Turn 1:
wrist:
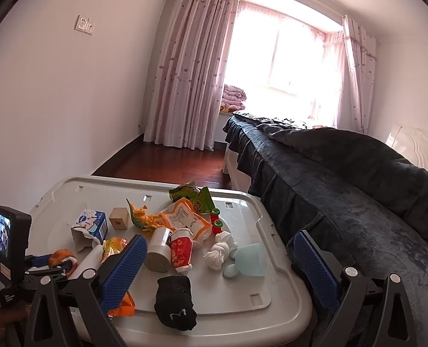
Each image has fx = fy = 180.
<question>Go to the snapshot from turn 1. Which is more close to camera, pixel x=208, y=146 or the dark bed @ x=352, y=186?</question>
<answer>dark bed @ x=352, y=186</answer>
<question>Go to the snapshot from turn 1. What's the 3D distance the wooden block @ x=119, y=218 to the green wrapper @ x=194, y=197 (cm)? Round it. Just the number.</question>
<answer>19</answer>
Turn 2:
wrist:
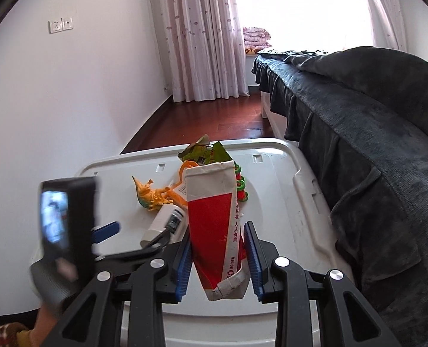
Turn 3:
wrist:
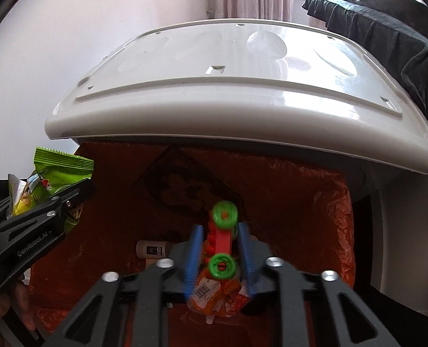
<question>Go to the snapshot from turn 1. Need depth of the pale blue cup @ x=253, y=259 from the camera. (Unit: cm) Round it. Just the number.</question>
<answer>28</answer>
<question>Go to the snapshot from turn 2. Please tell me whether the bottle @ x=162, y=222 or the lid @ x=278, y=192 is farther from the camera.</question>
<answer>lid</answer>
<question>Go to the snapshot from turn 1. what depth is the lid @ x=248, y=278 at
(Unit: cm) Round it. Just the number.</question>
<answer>28</answer>
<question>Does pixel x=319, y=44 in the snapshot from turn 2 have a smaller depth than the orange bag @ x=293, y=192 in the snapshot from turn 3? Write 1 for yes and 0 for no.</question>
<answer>0</answer>
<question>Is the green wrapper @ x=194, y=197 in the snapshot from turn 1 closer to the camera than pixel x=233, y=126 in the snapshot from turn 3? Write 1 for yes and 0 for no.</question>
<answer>0</answer>
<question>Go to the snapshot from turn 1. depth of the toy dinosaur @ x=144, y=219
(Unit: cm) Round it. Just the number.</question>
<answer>35</answer>
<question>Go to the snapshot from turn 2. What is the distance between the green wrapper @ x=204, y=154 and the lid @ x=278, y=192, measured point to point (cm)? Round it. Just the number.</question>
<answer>16</answer>
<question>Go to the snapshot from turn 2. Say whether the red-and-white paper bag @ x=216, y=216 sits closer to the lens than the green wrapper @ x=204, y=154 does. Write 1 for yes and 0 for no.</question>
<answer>1</answer>
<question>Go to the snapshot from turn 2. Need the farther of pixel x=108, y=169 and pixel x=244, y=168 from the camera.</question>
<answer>pixel x=108, y=169</answer>
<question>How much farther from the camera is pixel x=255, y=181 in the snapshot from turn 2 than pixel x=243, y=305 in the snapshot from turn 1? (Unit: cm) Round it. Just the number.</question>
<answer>11</answer>
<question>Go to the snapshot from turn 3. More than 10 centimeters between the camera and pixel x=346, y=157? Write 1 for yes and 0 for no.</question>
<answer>1</answer>
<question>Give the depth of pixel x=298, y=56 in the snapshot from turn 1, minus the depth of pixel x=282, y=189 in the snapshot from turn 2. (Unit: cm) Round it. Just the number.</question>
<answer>194</answer>
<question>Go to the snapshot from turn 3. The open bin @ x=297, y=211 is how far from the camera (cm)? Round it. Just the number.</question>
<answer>19</answer>
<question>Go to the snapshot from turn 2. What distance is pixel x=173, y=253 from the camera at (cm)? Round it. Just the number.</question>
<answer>8</answer>
